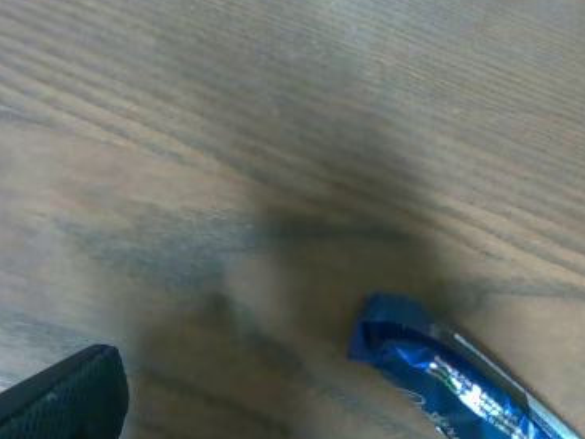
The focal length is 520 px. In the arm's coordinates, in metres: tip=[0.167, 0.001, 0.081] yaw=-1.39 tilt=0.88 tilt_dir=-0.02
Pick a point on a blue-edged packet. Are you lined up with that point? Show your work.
Blue-edged packet: pixel (483, 412)
Spot straight below the gripper: (289, 390)
Gap right in the picture ~ 0.066 m
Gap up in the picture ~ -0.007 m
Picture right, in the arm's axes = (cos(yaw), sin(yaw)) = (cos(-1.39), sin(-1.39)) = (0.180, -0.984)
Picture up, in the arm's axes = (-sin(yaw), cos(yaw)) = (0.984, 0.180)
Move = gap right * picture right + gap up * picture up = 0.066 * (0.180, -0.984) + (-0.007) * (0.984, 0.180) = (0.005, -0.066) m
Target = tip + move = (0.167, 0.001) + (0.005, -0.066) = (0.172, -0.065) m
Distance to move = sqrt(0.005**2 + (-0.066)**2) = 0.066 m
Lined up (within 0.02 m)? 0.066 >= 0.02, so no
